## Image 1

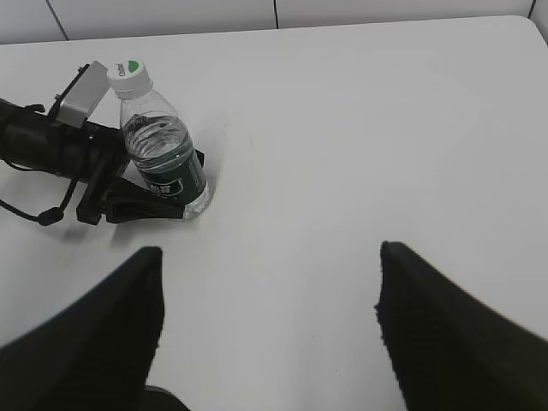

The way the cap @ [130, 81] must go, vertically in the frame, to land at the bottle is down.
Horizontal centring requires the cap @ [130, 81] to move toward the right.
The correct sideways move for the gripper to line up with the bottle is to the left.
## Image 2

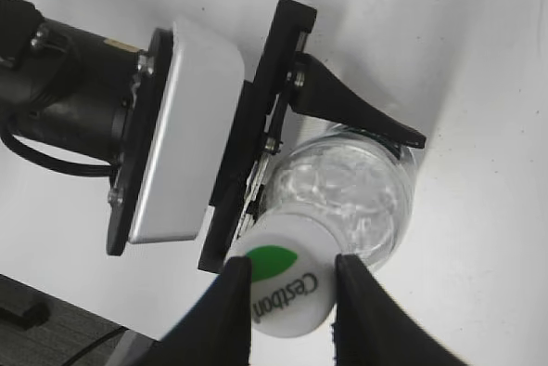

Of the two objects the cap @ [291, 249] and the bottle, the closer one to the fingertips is the cap.
